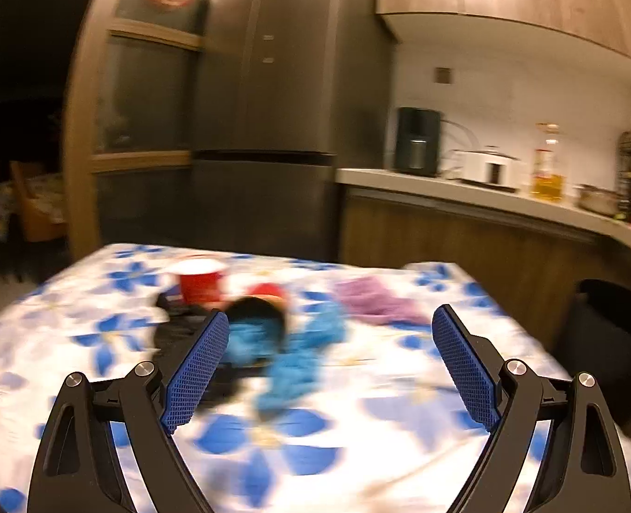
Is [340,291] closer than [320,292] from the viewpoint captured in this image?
Yes

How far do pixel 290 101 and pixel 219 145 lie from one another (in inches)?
15.31

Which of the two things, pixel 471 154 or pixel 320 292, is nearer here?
pixel 320 292

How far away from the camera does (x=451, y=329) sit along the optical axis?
0.293 feet

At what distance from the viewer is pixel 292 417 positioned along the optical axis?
19.6cm

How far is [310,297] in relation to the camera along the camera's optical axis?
1.262 feet

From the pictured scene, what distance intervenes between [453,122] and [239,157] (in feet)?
3.365

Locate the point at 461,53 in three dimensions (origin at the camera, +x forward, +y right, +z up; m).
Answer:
(1.014, 0.738, 1.029)

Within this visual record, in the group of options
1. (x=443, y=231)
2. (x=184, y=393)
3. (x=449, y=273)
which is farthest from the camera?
(x=443, y=231)

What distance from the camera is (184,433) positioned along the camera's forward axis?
0.163m

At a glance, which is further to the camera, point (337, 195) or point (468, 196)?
point (337, 195)

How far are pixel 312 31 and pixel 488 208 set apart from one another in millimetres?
817

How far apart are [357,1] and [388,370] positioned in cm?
118.2

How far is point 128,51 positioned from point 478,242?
156.3 centimetres

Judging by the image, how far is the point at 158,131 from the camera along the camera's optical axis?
42.57 inches

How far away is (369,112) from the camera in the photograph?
1.074m

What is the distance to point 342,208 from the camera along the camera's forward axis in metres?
1.003

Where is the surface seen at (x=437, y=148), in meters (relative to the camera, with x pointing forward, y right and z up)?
(1.088, 0.531, 0.468)

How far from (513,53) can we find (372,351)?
61.18 inches

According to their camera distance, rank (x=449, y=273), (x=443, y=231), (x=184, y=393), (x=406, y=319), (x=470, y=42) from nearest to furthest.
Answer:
(x=184, y=393)
(x=406, y=319)
(x=449, y=273)
(x=443, y=231)
(x=470, y=42)

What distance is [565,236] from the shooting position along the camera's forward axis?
2.038 feet

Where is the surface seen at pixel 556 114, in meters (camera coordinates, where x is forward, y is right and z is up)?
(0.859, 1.172, 0.673)

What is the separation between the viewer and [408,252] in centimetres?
91.8
